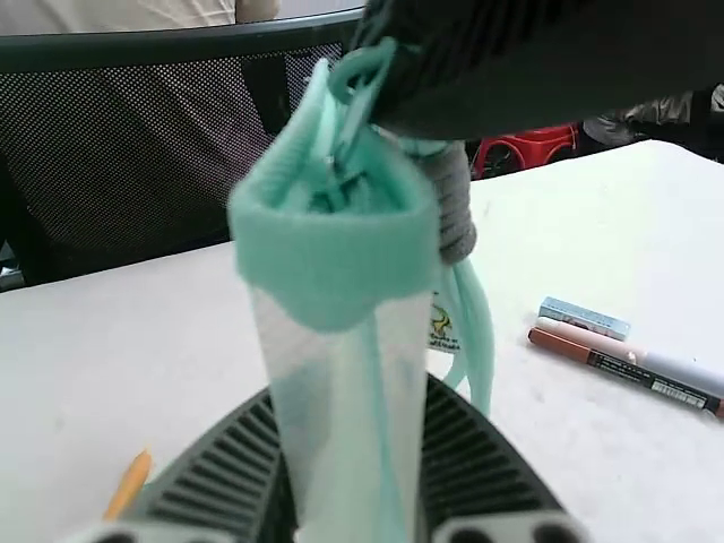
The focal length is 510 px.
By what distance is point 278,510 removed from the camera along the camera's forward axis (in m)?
0.11

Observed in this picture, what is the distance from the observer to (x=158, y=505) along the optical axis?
0.343ft

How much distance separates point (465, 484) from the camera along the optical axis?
0.354ft

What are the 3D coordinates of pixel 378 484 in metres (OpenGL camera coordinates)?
(0.007, -0.052, -0.121)

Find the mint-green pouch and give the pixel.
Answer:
(335, 266)

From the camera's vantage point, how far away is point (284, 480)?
0.12 metres

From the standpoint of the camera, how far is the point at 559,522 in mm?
93

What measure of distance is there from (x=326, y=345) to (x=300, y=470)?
3.7 cm

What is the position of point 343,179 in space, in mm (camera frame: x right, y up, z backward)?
(-2, 19, -117)

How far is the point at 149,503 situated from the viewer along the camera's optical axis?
0.10 meters

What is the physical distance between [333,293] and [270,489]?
4.6 centimetres

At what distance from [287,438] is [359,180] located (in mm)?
62

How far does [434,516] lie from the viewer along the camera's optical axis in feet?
0.33

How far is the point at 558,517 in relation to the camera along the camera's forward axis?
0.314 feet
